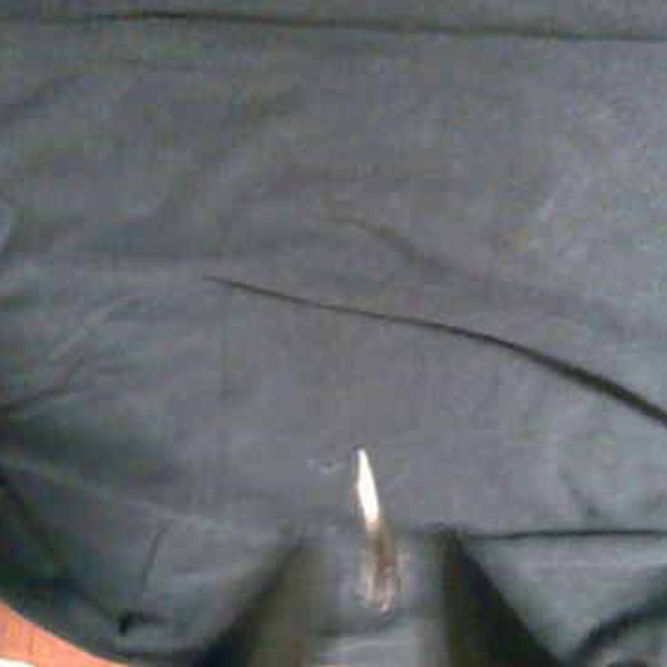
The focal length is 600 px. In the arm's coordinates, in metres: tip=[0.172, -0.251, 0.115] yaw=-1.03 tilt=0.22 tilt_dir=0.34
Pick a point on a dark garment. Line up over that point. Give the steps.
Dark garment: at (521, 243)
Going straight down, the gripper lands at: (360, 355)
Offset right in the image ~ 0.056 m
Offset up in the image ~ 0.041 m
Image right, in the arm's axes = (cos(yaw), sin(yaw)) = (cos(-1.03), sin(-1.03)) = (0.515, -0.857)
Image up, in the arm's axes = (-sin(yaw), cos(yaw)) = (0.857, 0.515)
Move = offset right * image right + offset up * image up = 0.056 * (0.515, -0.857) + 0.041 * (0.857, 0.515) = (0.064, -0.027) m
Goal = tip + move = (0.172, -0.251) + (0.064, -0.027) = (0.236, -0.278) m
Distance to move = sqrt(0.064**2 + (-0.027)**2) = 0.069 m
Lined up before the move (within 0.02 m)? 0.069 >= 0.02, so no
